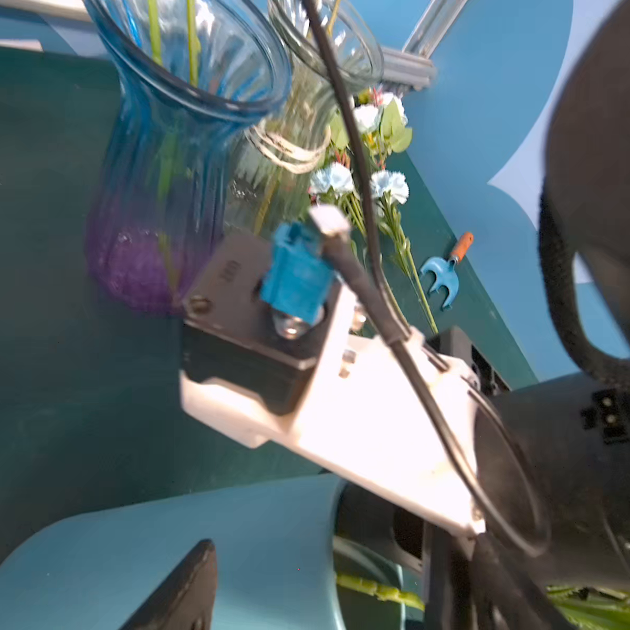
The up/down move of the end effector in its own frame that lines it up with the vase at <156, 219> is two inches up.
